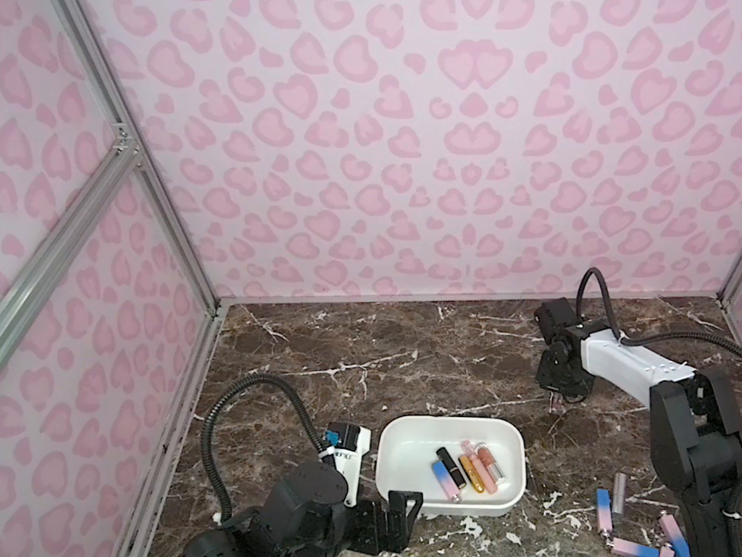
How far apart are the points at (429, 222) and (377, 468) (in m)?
0.519
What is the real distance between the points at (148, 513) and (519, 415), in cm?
68.8
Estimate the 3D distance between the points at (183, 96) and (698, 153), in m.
0.927
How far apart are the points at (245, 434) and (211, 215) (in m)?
0.452
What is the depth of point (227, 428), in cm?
103.3
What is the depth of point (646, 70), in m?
0.900
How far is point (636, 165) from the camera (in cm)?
103.3
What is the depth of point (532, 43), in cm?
87.0
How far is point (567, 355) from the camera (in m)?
0.818
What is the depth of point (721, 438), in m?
0.622
